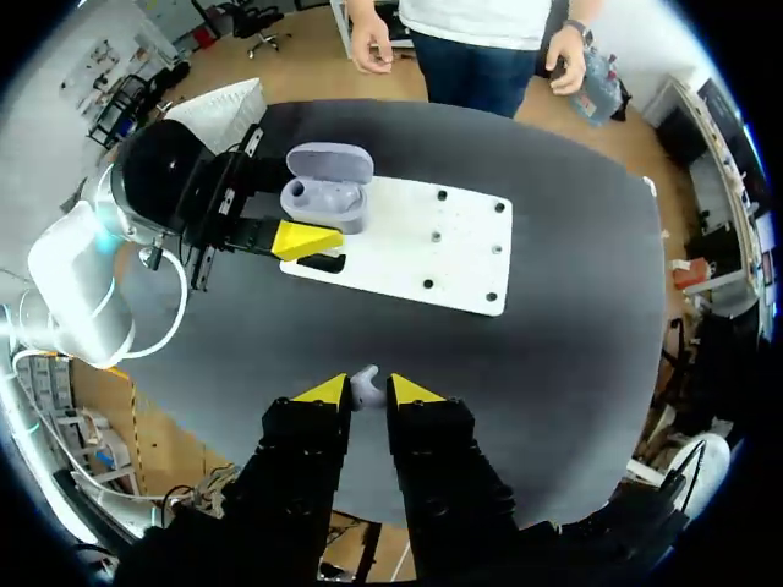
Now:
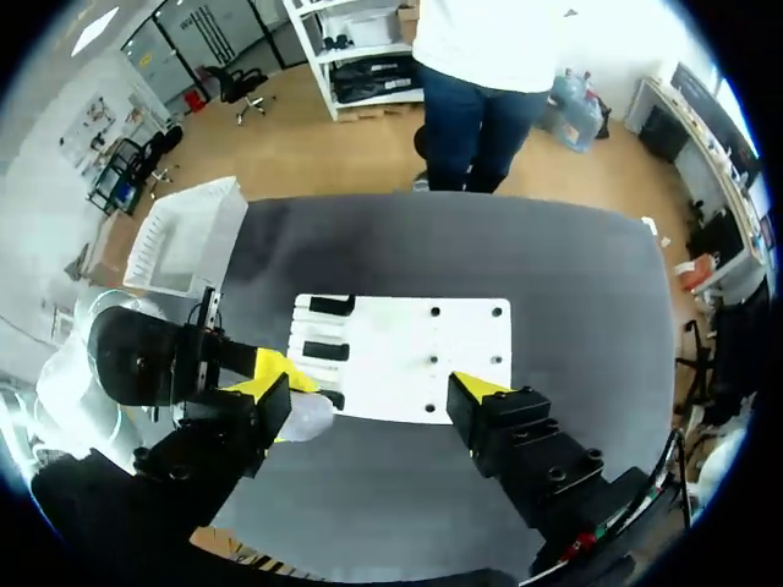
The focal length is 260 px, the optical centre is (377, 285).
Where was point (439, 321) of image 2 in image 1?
[445, 204]
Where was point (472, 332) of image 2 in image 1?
[476, 220]
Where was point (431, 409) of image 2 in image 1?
[429, 284]
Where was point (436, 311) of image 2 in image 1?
[442, 194]
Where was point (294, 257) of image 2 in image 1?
hidden
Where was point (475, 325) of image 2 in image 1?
[478, 215]
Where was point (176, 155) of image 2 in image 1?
[182, 88]
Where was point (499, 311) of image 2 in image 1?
[502, 207]
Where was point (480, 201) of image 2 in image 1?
[490, 119]
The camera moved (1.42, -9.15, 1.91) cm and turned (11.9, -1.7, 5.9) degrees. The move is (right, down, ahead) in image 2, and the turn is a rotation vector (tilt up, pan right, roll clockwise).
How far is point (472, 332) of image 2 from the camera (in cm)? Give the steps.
Same point in image 1: (476, 220)
Lens distortion: too large to triangulate
Depth: about 30.4 cm
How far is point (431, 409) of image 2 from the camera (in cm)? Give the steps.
Same point in image 1: (429, 284)
Lens distortion: too large to triangulate
Depth: about 28.1 cm
